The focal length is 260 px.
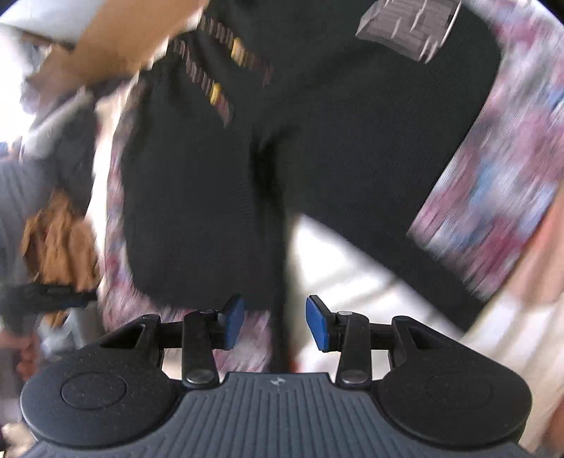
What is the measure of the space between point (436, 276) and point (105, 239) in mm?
452

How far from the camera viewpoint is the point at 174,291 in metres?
0.28

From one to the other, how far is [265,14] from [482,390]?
0.39 meters

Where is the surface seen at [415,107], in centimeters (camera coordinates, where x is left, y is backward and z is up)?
(-10.1, -16.0, 9.8)

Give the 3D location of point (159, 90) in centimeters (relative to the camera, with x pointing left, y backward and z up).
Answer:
(19.0, -33.6, 23.7)

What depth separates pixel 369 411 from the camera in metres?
0.04

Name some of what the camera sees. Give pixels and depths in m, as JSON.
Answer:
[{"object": "black garment", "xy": [317, 140], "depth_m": 0.202}]

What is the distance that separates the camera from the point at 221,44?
0.28 m

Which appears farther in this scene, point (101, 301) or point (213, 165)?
point (101, 301)

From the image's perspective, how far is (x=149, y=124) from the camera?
1.087 ft

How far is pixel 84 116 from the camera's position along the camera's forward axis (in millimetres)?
463

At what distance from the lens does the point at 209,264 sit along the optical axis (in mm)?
251

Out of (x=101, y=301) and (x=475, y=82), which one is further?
(x=101, y=301)

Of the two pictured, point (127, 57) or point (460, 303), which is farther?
point (127, 57)

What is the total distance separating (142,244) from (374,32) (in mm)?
365

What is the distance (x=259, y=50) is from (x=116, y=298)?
1.306 feet

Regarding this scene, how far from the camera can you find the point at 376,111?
177 mm

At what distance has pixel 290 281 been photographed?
8.14 inches
